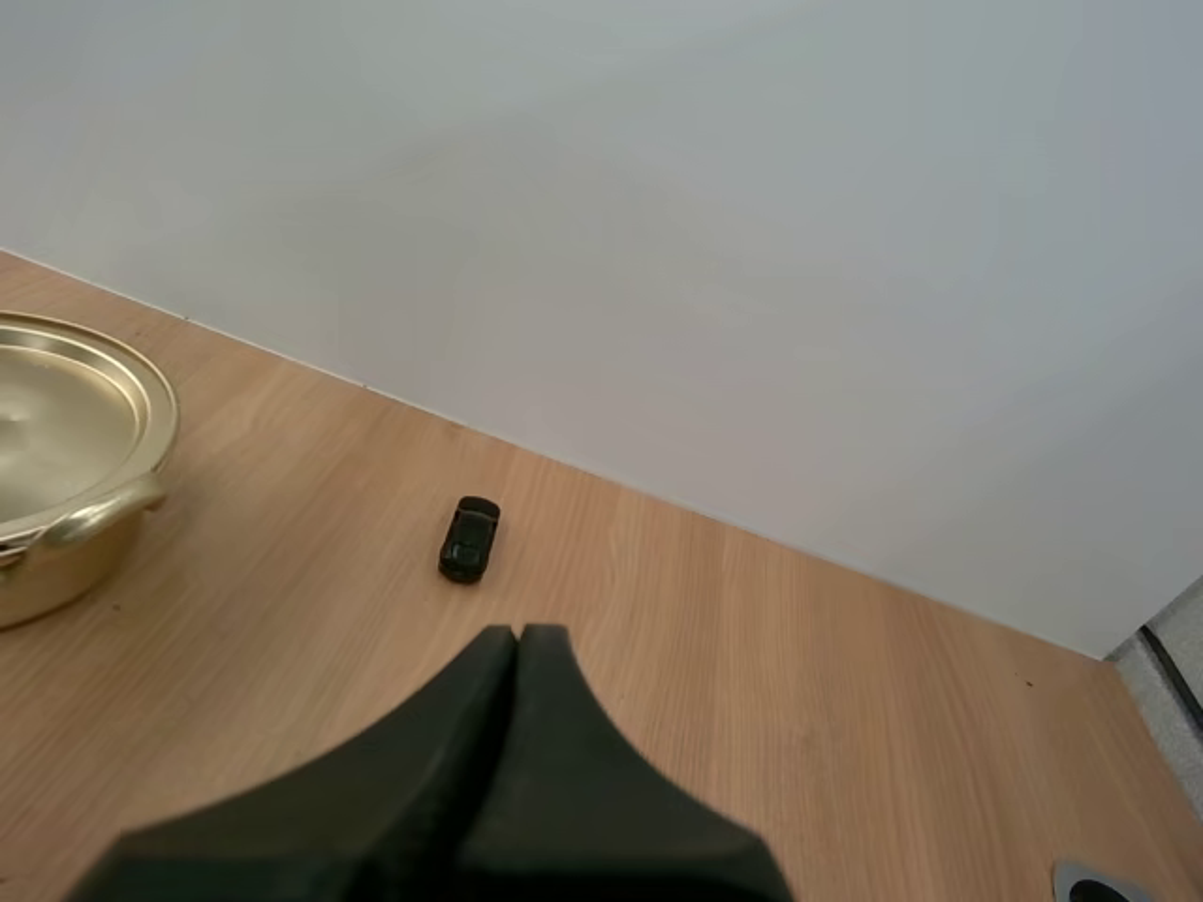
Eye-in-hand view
the car at (472, 538) width estimate ... 2.7 centimeters.
the car at (472, 538) camera range ... 42.7 centimeters.
